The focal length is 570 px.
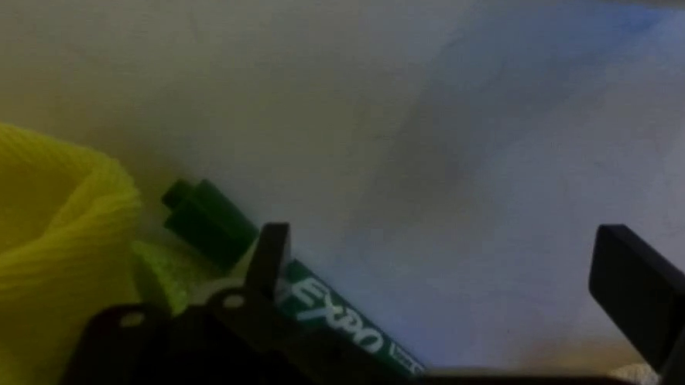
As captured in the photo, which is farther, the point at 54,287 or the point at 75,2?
the point at 75,2

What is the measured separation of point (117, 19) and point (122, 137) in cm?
3.5

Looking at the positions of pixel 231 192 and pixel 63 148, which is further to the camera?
pixel 231 192

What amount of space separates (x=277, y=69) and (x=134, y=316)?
8.7 cm

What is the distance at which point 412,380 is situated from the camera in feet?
0.289

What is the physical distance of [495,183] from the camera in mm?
176

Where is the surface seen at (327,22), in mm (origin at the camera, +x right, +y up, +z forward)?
(-5, 50, 165)

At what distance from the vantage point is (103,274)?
0.121 m

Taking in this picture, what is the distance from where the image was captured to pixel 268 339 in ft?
0.325

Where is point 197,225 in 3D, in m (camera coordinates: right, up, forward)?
(-0.042, -0.010, 0.166)

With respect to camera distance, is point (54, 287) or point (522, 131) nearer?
point (54, 287)

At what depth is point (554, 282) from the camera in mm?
183

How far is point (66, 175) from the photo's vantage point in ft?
0.437

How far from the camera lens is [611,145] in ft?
0.574

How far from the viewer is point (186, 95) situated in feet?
0.552

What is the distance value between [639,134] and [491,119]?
46mm
